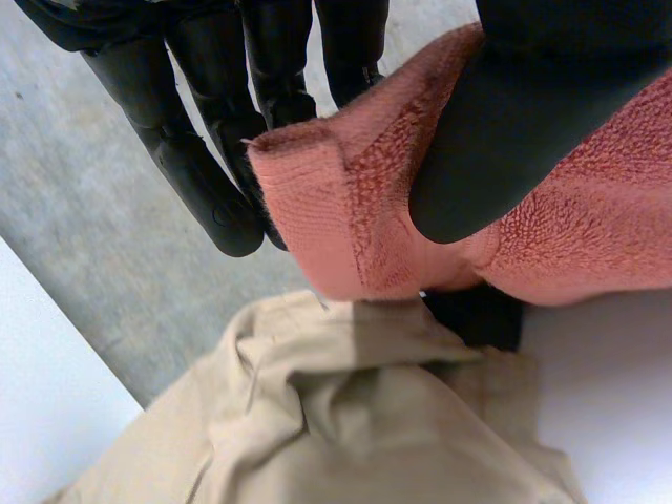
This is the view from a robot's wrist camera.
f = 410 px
Which one is less deep in the scene, pixel x=11, y=349 or pixel x=459, y=473?
pixel x=459, y=473
How much is the distance from pixel x=322, y=357 to pixel x=11, y=349? Use centimeters.
roughly 46.7 centimetres
Give the depth of pixel x=211, y=248 relative to the camera. Use centimeters.
roughly 59.3 centimetres
What's the distance from my viewpoint to pixel x=330, y=436? Use centimeters.
roughly 24.3 centimetres
How far back from the lens is pixel x=322, y=357? Use centimeters.
roughly 25.0 centimetres
Please determine whether pixel x=85, y=211 is closer to the camera than pixel x=335, y=481.
no
